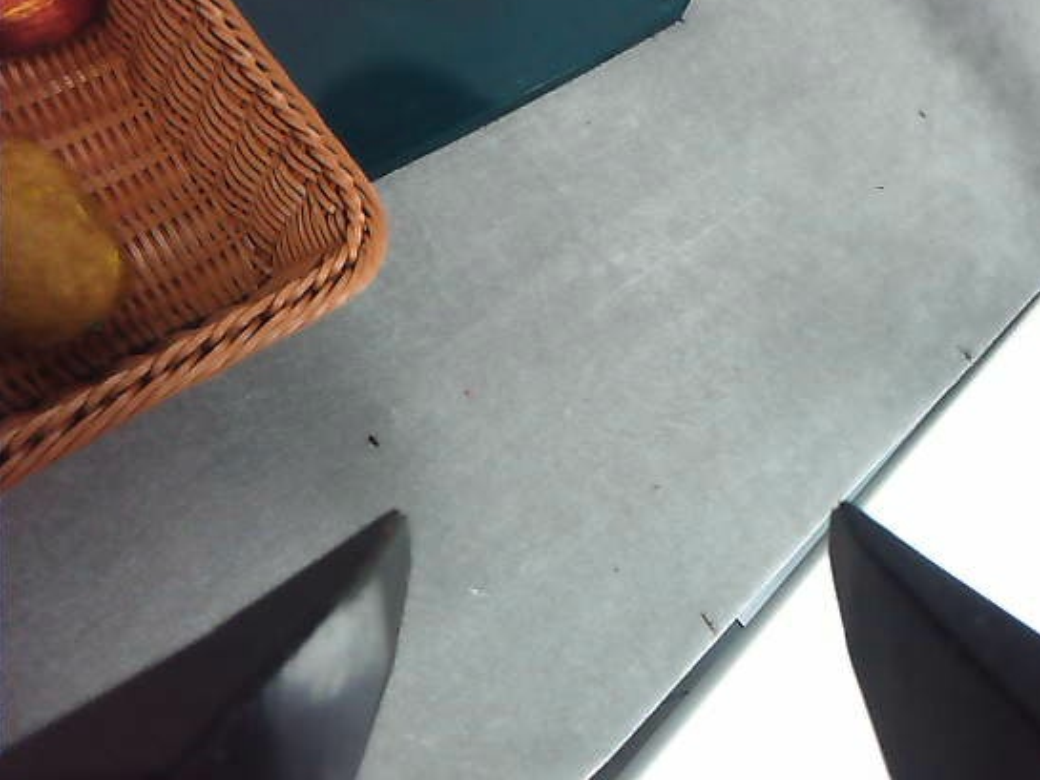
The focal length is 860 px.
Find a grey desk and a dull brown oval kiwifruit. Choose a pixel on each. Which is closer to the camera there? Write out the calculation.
Grey desk: at (724, 248), depth ≈ 44.7 cm
Dull brown oval kiwifruit: at (48, 264), depth ≈ 27.1 cm
Depths: 27.1 < 44.7
Closer to the camera: dull brown oval kiwifruit
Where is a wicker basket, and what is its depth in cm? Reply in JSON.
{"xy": [191, 208], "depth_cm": 34.6}
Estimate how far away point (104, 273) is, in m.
0.282
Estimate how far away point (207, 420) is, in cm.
32.7
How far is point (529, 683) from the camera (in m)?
0.334
